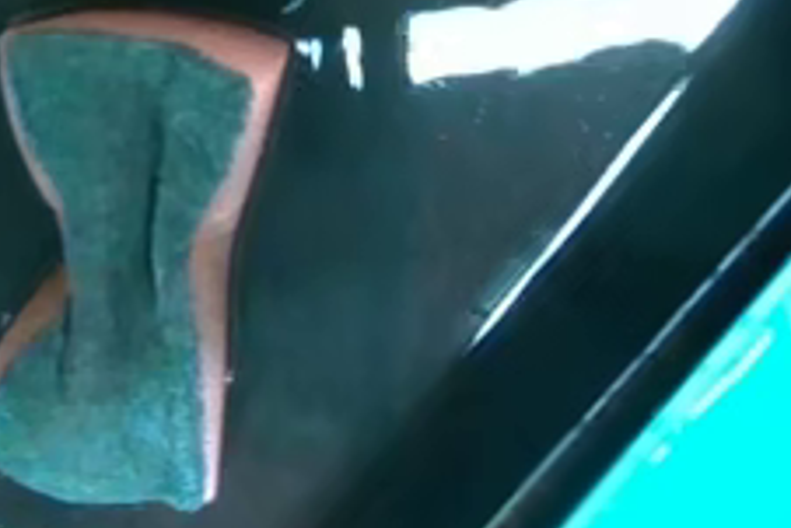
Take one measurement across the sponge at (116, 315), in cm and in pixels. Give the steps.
Actual span ≈ 9.4 cm
Endpoints: (98, 501), (147, 14)
Span in the image = sqrt((147 - 98)^2 + (501 - 14)^2) = 489 px
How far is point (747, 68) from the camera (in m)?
0.229
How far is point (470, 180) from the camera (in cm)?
23.6
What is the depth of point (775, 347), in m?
0.248
